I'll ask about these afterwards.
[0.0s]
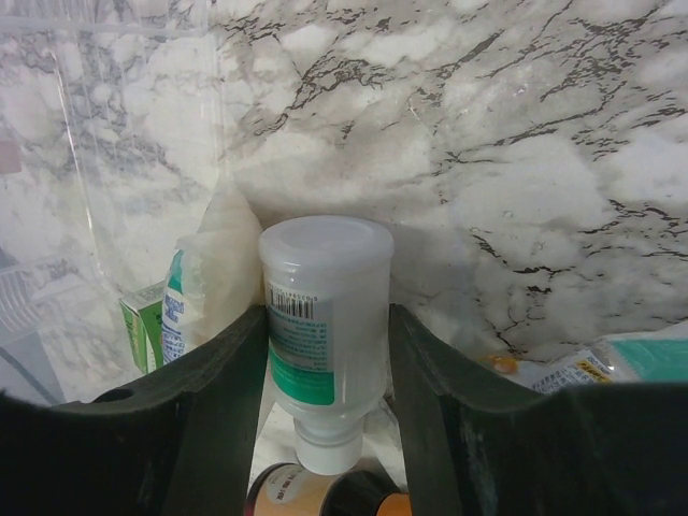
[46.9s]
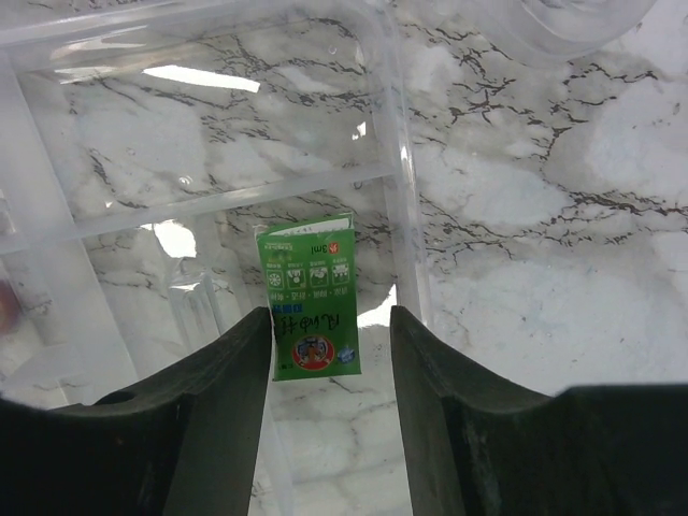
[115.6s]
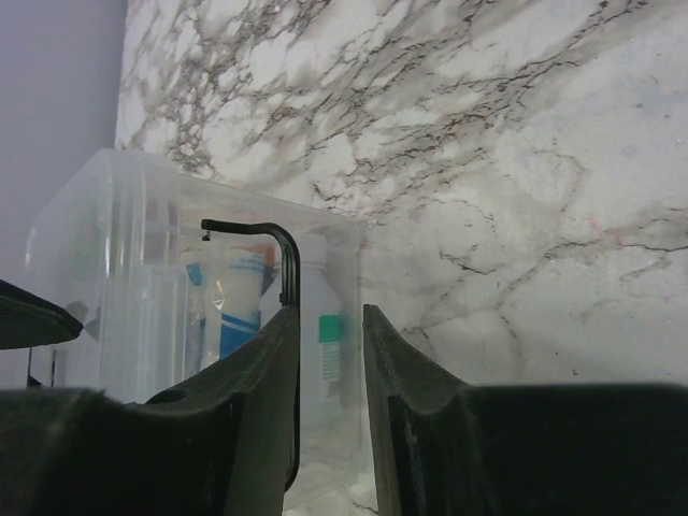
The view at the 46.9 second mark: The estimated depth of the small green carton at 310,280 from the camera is 5.6 in.
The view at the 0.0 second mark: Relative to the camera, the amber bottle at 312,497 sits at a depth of 7.5 in.
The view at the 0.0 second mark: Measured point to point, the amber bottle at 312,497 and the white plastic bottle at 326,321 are 4.2 in apart.
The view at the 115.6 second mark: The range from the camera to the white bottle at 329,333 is 9.2 in.
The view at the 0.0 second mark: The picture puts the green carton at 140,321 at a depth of 6.6 in.
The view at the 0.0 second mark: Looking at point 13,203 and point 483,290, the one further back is point 13,203.
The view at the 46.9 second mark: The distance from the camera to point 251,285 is 6.6 in.
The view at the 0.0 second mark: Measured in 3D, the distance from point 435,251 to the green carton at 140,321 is 4.7 in.
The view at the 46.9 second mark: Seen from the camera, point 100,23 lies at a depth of 5.2 in.
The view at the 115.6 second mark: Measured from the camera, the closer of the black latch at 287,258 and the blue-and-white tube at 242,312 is the black latch.
